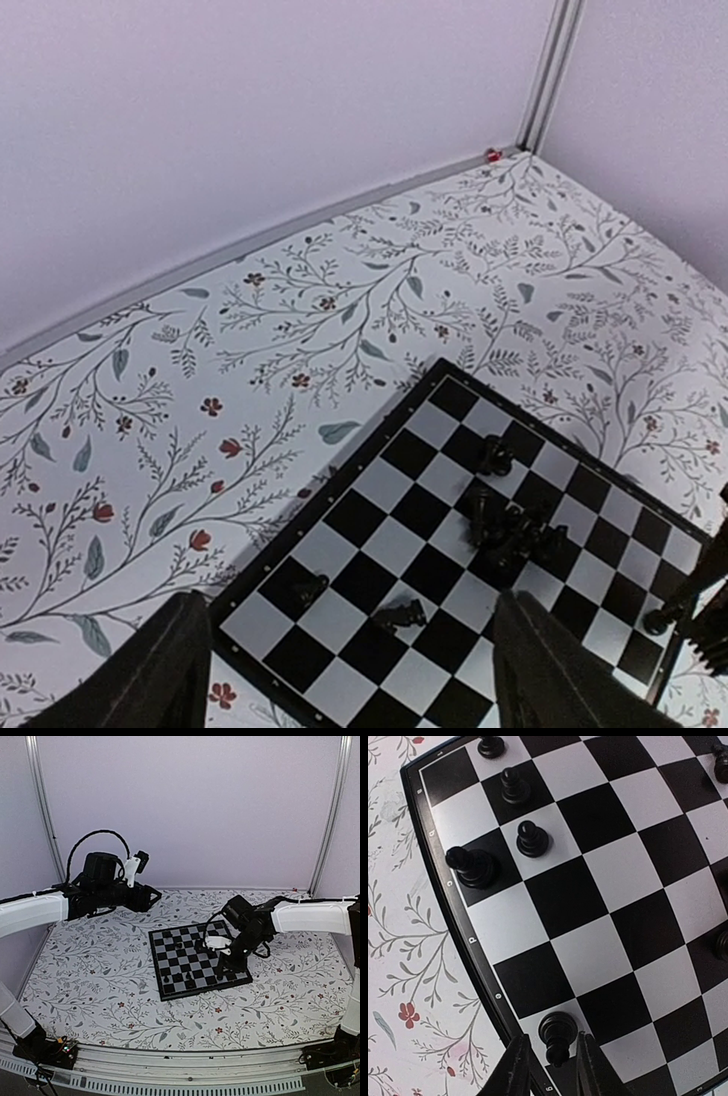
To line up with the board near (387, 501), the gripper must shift right.
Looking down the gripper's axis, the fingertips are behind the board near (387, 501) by twenty centimetres.
